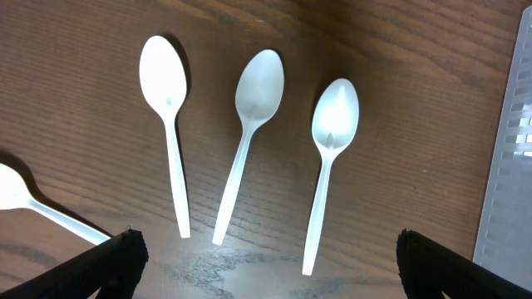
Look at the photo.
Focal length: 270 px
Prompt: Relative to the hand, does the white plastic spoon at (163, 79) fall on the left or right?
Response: left

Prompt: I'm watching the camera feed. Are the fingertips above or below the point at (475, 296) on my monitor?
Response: above

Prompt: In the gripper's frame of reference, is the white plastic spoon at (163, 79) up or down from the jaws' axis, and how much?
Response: 1.1 inches up

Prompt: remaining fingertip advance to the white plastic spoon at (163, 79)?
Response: ~6.1 inches

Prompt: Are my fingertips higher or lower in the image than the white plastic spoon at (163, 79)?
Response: lower

